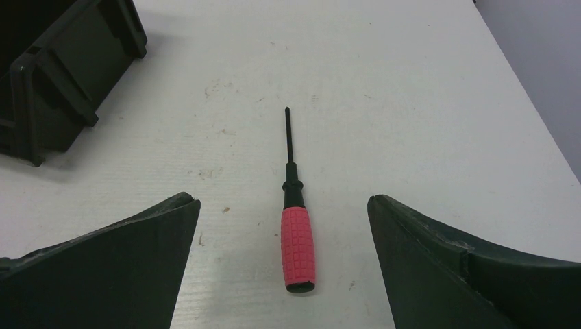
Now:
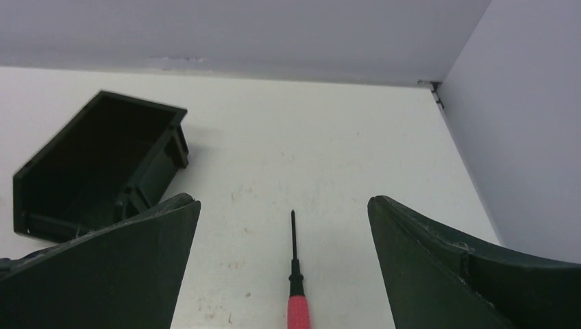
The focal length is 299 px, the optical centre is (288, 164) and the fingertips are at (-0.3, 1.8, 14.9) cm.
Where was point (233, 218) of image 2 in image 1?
[206, 117]
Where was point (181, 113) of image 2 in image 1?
out of view
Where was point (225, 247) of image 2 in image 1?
[196, 151]
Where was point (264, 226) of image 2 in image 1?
[249, 126]
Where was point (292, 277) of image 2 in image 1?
[288, 184]
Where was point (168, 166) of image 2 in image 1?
[116, 50]
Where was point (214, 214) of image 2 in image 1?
[181, 112]
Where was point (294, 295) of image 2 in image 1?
[290, 207]
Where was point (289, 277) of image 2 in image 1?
[283, 185]
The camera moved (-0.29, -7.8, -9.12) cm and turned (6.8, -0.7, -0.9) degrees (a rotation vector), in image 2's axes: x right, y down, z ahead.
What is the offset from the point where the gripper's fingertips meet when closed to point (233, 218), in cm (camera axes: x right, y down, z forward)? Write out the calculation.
Match in image 1: (206, 117)
Lens distortion: small
With the camera's turn undone = (206, 117) rotated by (-6.8, 0.7, 0.9) degrees = (211, 152)
Disparity in y = 152 - 218 = -66 px
Pixels from centre = 152 - 164 = -12 px
Depth = (focal length * move down - pixels from centre * move ahead) / disparity = (299 * (-7.8) - (-12) * (-9.12)) / (-66) = (-2332.2 - 109.44) / (-66) = -2441.64 / (-66) = 37.0 cm
Right of the camera = (x - centre x) * depth / focal length = (233 - 288) * 37.0 / 299 = -6.8 cm
Down from the camera = (y - centre y) * depth / focal length = (218 - 164) * 37.0 / 299 = 6.7 cm
From the fingertips = (right, down, depth) - fingertips = (-6.8, 6.7, 37.0) - (-0.3, 1.8, 14.9) = (-6.5, 4.9, 22.1) cm
Would the fingertips close on that exact spot? no
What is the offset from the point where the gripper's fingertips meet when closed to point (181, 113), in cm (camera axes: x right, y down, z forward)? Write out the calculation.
Match in image 1: out of view, so can't triangulate
Depth by eye ≈ 35.9 cm
Right of the camera = (x - centre x) * depth / focal length = (181 - 288) * 35.9 / 299 = -12.8 cm
Down from the camera = (y - centre y) * depth / focal length = (113 - 164) * 35.9 / 299 = -6.1 cm
From the fingertips = (right, down, depth) - fingertips = (-12.8, -6.1, 35.9) - (-0.3, 1.8, 14.9) = (-12.5, -7.9, 21.0) cm
Would the fingertips close on that exact spot? no
